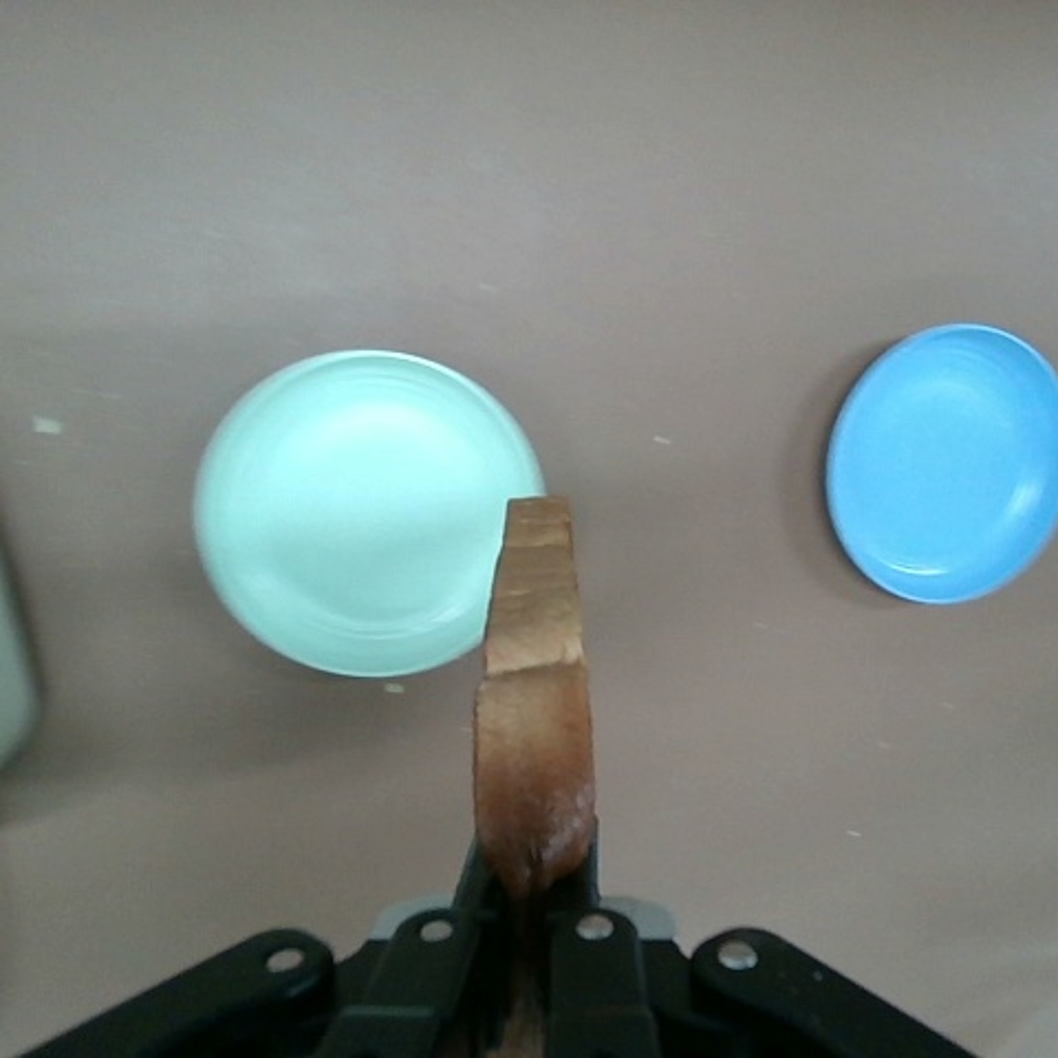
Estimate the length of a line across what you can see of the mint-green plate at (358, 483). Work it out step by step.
Physical size ~ 19.9 cm
Edges: (295, 660), (421, 359)
Size in the image = sqrt((421 - 295)**2 + (660 - 359)**2) = 326 px
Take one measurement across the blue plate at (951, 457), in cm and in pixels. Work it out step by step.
Physical size ~ 20.1 cm
Edges: (952, 325), (952, 602)
Size in the image = 602 - 325 = 277 px
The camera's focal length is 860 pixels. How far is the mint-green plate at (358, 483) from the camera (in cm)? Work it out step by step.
Depth = focal length * physical size / size in the image = 860 * 19.9 / 326 = 52.5 cm
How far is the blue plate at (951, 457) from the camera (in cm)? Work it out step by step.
Depth = focal length * physical size / size in the image = 860 * 20.1 / 277 = 62.4 cm
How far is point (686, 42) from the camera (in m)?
0.527
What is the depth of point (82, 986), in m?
0.550
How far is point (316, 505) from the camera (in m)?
0.521
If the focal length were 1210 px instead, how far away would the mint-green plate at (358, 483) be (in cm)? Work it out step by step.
Depth = focal length * physical size / size in the image = 1210 * 19.9 / 326 = 73.9 cm
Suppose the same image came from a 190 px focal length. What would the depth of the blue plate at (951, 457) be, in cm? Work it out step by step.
Depth = focal length * physical size / size in the image = 190 * 20.1 / 277 = 13.8 cm
